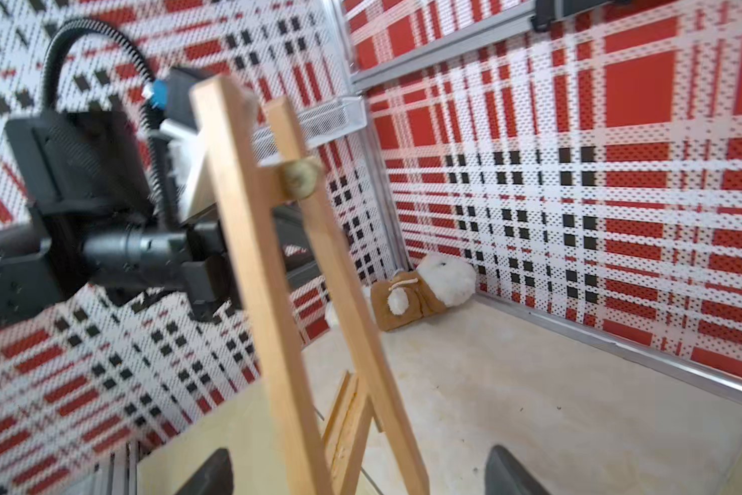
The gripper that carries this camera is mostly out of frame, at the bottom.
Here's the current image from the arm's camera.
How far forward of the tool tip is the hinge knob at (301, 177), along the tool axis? About 11.6 cm.
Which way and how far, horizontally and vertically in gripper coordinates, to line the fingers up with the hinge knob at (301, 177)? Move 2.8 cm to the left and 5.3 cm up.
